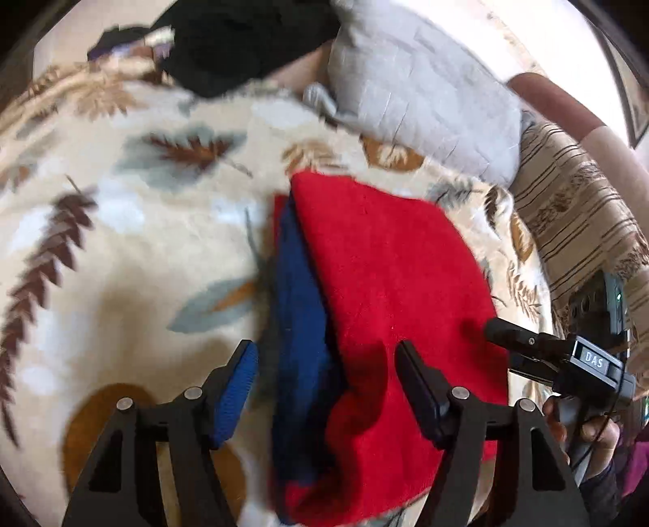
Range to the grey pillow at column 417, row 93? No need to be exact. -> 0.33m.
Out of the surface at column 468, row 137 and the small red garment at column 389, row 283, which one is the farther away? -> The surface at column 468, row 137.
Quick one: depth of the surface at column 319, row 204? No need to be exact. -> 0.17m.
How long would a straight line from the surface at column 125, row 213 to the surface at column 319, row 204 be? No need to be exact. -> 0.16m.
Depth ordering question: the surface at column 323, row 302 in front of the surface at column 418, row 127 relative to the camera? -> Yep.
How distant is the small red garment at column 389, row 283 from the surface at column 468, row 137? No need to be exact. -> 0.47m.
